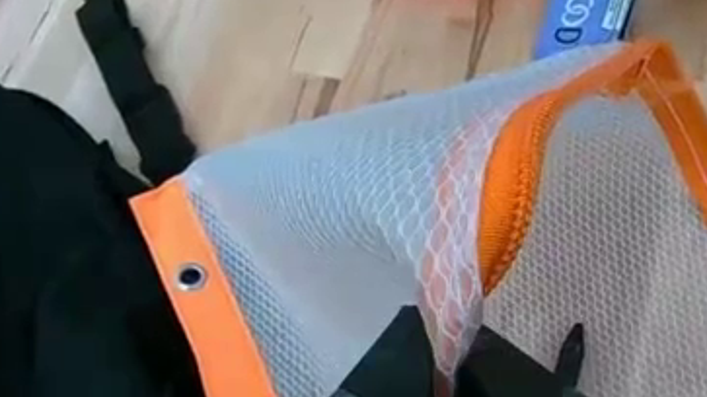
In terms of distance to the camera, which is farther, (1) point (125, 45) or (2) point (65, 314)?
(1) point (125, 45)

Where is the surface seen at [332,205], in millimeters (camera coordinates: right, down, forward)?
(-6, 2, 178)

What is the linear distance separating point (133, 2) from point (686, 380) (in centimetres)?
38.5

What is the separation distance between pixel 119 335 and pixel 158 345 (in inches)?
0.64

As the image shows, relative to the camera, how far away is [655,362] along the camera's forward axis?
24.0 cm

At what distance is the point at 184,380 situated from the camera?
0.26 metres

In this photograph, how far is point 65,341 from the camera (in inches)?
10.41

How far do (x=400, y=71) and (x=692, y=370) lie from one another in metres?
0.20

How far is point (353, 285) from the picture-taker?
17.2 cm

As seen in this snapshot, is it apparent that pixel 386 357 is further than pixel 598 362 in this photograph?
No

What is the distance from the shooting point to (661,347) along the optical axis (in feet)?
0.79

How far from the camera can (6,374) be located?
27.3 centimetres

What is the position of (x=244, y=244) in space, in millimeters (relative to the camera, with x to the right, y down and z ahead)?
(-34, 14, 198)

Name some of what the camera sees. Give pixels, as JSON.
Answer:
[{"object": "white mesh pouch", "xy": [591, 261]}]

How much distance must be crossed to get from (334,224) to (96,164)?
0.18m

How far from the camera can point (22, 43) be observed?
1.434 feet

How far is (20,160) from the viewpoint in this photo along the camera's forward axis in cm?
30.7

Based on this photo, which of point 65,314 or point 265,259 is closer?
point 265,259
